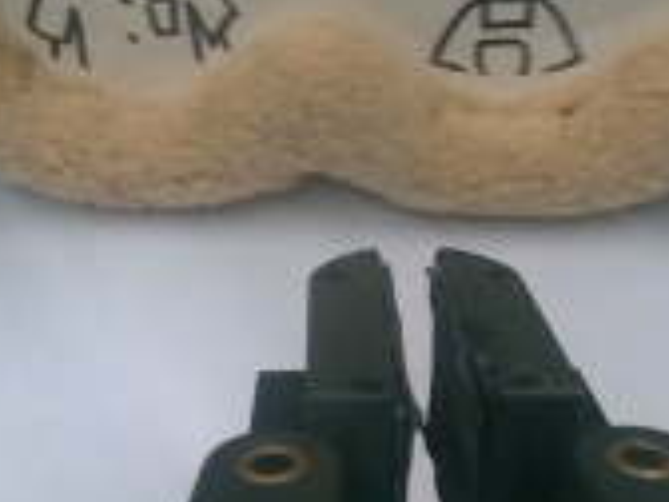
- point [141, 416] range from camera: 0.183 m
- measured depth of point [137, 372]: 0.189 m
- point [260, 13] depth: 0.191 m
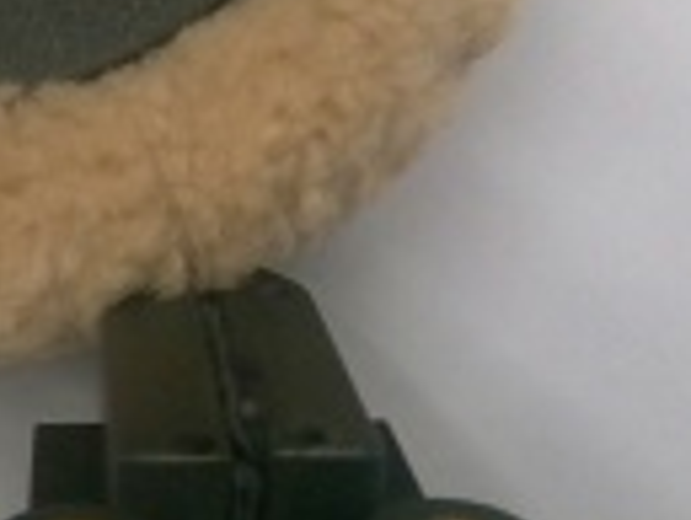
- point [125, 222] range from camera: 0.101 m
- measured depth of point [640, 474]: 0.148 m
- point [249, 479] depth: 0.077 m
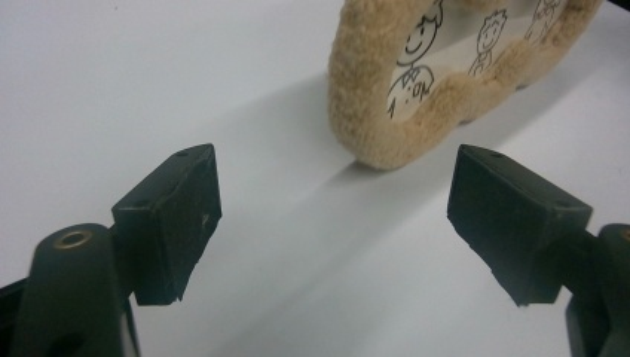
- point [418, 200] range from camera: 0.213 m
- measured depth of point [72, 87]: 0.222 m
- point [370, 189] depth: 0.212 m
